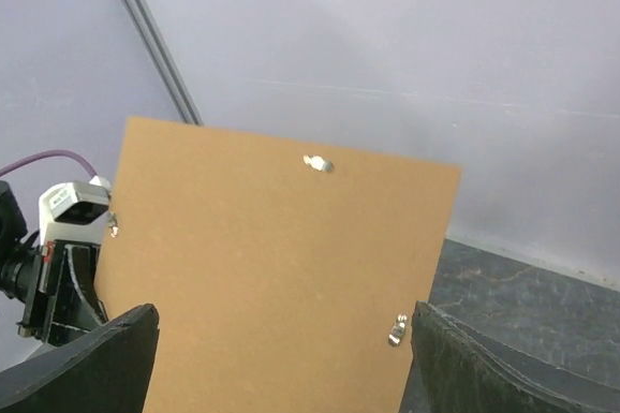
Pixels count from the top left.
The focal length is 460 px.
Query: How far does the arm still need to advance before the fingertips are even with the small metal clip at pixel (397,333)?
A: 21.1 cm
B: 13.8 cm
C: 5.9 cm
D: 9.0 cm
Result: D
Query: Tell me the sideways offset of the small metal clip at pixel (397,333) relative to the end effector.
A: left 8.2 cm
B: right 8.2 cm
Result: B
